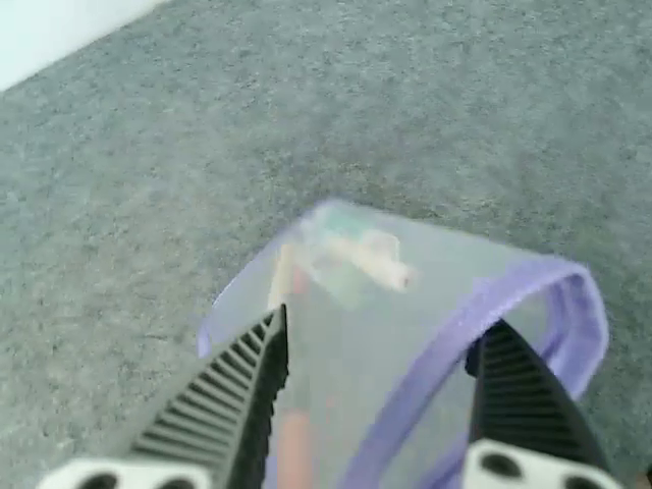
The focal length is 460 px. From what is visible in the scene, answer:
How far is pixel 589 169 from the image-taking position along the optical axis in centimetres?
34.2

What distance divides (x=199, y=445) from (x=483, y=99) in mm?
359

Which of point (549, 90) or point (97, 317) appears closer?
point (97, 317)

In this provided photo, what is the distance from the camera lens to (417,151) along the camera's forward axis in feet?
1.148

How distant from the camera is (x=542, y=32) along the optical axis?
393 mm

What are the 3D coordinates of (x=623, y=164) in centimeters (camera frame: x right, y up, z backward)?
(22.3, 6.0, -34.3)

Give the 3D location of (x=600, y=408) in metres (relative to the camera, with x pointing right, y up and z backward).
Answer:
(0.167, -0.098, -0.278)

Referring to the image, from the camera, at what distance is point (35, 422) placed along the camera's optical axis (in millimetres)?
281

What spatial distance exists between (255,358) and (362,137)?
0.280 meters

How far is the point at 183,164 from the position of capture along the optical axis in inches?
13.78

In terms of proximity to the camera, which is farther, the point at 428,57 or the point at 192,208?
the point at 428,57

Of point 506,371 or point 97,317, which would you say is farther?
point 97,317

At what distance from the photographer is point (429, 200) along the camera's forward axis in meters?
0.334

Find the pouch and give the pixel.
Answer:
(408,317)

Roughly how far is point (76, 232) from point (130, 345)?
0.315 feet

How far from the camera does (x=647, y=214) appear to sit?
1.074 ft

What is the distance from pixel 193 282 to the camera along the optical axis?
0.313 m

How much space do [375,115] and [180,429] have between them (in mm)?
321
